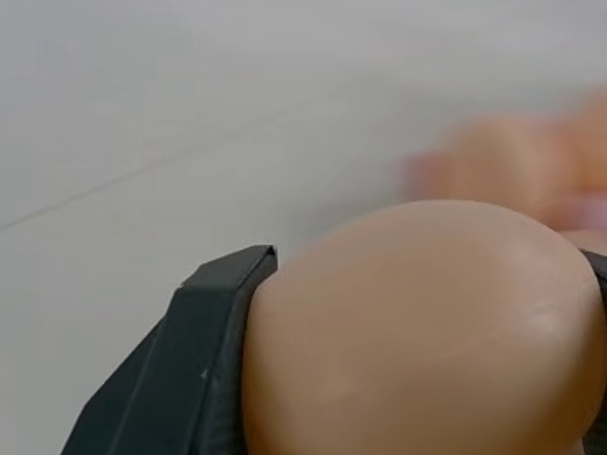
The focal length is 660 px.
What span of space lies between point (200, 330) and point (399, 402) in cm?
2.3

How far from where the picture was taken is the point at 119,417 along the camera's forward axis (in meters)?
0.07

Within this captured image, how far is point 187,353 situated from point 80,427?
1.2 cm

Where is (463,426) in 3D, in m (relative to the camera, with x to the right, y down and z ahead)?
(0.018, 0.022, 0.070)

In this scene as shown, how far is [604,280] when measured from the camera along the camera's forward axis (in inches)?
3.16

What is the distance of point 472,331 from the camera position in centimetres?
7.2

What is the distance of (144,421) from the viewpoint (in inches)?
2.51

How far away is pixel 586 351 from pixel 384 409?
0.083 feet

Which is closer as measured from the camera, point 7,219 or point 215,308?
point 215,308

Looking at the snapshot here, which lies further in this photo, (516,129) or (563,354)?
(516,129)

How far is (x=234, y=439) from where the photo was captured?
73mm

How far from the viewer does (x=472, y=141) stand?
18.4 cm

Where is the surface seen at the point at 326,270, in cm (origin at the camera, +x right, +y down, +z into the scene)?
(0.3, 0.5, 8.3)

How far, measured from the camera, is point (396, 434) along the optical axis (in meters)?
0.07

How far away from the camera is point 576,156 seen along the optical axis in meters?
0.18

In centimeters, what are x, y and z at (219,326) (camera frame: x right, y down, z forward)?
(-0.9, 1.1, 7.4)

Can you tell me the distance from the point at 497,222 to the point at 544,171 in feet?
0.34

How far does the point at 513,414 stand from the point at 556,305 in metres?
0.01

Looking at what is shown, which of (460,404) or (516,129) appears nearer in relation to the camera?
(460,404)

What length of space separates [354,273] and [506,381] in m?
0.02

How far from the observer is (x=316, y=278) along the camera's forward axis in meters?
0.08
